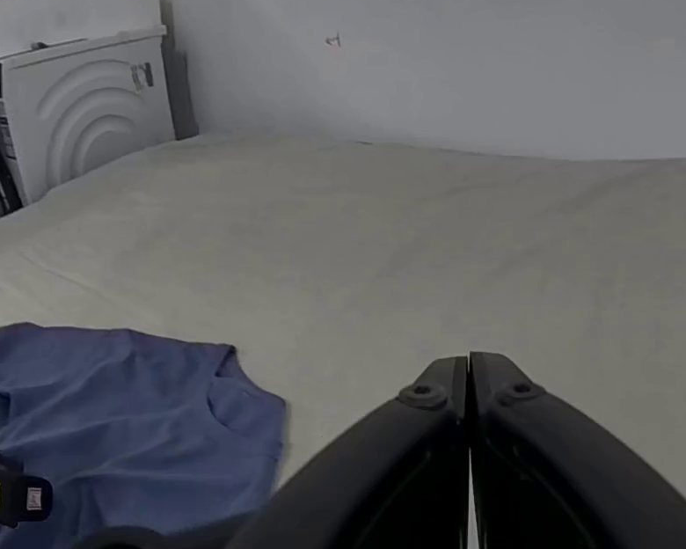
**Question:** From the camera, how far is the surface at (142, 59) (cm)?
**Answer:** I'd estimate 138.8 cm.

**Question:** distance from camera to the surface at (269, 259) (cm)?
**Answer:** 73.5 cm or so.

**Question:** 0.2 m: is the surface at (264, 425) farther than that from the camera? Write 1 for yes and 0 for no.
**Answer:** 1

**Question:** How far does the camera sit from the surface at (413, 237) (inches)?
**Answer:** Its depth is about 29.0 in.

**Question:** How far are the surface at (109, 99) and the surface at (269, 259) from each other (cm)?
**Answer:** Straight line: 95.5 cm.

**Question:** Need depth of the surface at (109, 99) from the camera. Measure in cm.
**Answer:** I'd say 133.5 cm.

